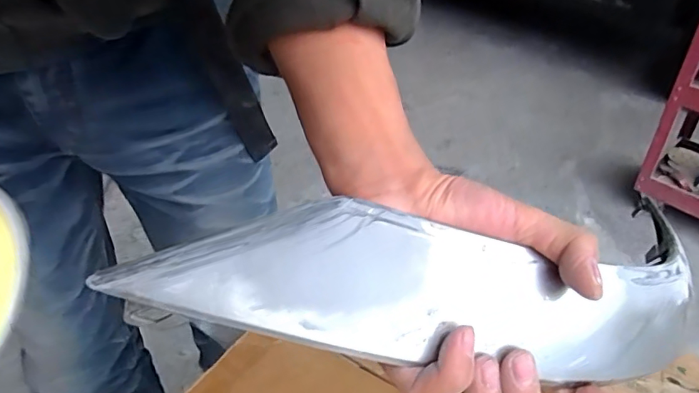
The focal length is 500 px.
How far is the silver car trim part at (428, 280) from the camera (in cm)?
23.3
